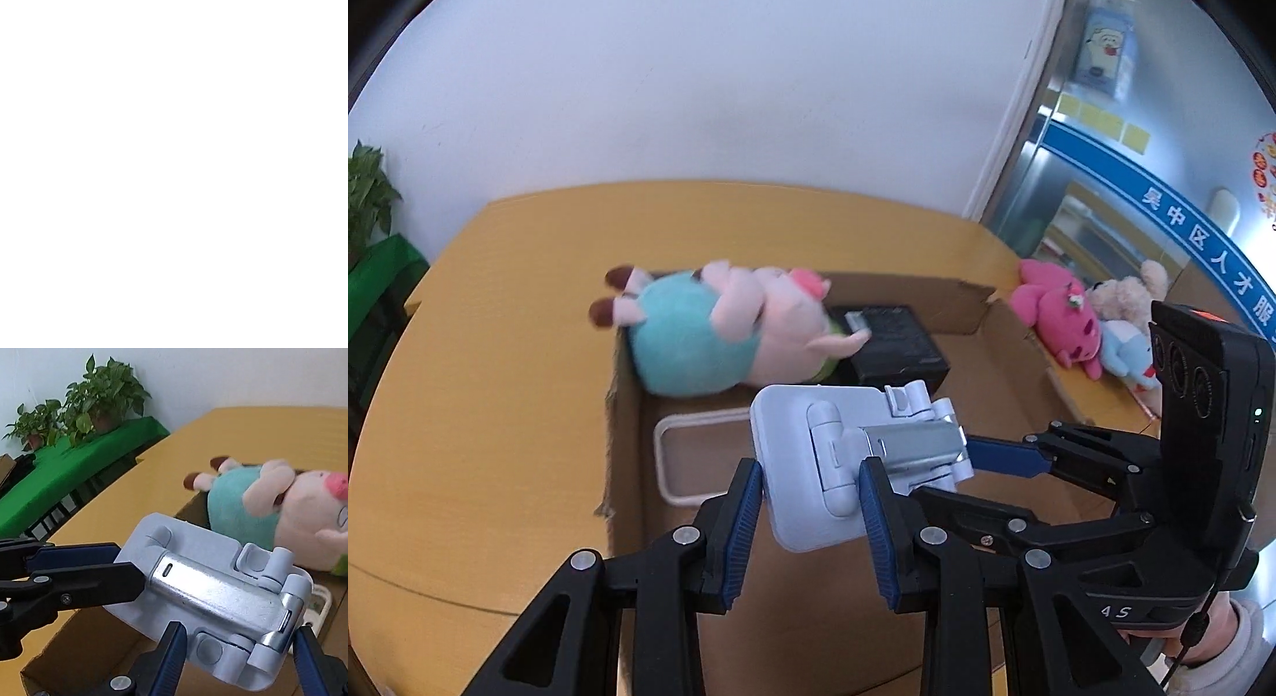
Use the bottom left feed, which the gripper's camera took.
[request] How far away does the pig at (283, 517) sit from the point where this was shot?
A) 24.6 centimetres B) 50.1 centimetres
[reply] A)
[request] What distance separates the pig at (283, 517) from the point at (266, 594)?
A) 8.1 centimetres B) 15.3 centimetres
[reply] B)
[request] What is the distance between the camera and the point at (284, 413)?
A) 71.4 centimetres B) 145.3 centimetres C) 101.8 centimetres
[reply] A)
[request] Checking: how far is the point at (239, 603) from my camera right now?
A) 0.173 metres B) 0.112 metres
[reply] B)
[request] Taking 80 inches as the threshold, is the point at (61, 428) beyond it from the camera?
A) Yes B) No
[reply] B)
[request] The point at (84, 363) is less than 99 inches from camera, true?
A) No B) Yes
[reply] B)
